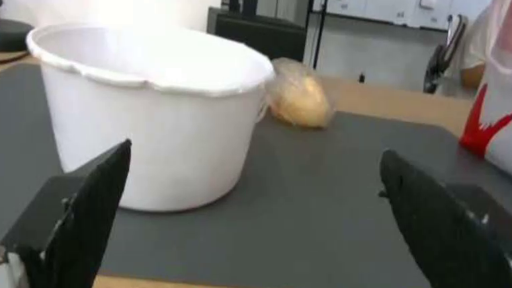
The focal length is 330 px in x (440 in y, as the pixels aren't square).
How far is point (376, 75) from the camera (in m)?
3.189
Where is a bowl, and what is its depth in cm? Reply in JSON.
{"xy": [156, 113], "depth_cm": 23.9}
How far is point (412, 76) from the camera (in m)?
3.219
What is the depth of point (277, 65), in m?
0.510
